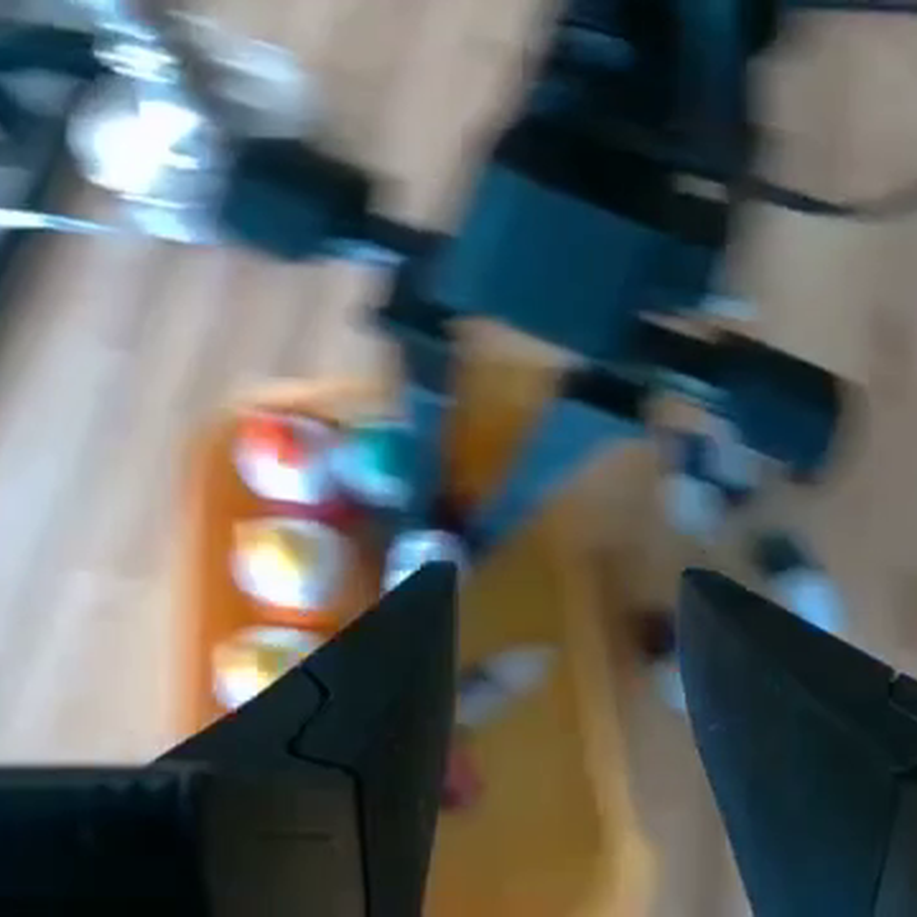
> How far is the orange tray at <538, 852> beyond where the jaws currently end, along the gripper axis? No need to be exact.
About 14 centimeters
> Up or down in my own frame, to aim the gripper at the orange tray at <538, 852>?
Down
